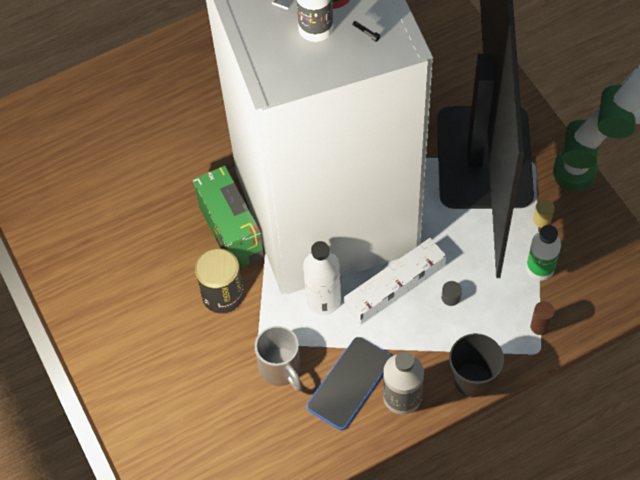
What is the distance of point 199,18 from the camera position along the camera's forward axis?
2583 millimetres

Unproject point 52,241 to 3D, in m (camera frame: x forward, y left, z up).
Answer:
(2.350, 0.483, -0.003)

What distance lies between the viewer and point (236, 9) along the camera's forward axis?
1.871m

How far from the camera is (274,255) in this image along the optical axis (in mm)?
2172

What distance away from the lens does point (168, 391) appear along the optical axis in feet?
7.220

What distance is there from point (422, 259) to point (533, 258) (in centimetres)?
19.0

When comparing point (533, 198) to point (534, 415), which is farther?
point (534, 415)

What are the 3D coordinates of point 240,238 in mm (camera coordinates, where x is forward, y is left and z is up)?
(2224, 136, 3)

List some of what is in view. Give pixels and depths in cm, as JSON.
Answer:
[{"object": "bottle", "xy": [543, 253], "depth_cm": 219.6}, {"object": "can", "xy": [219, 281], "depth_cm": 217.4}]

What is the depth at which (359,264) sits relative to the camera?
227.4 cm

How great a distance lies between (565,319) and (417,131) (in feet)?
1.612

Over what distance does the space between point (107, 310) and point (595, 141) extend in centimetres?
89.5

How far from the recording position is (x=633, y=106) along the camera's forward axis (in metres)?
2.055

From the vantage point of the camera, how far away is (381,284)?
2.238m

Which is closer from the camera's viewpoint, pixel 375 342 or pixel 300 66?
pixel 300 66

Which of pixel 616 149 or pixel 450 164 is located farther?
pixel 616 149

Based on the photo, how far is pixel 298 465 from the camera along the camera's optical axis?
2.130 m

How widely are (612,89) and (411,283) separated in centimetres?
47.4
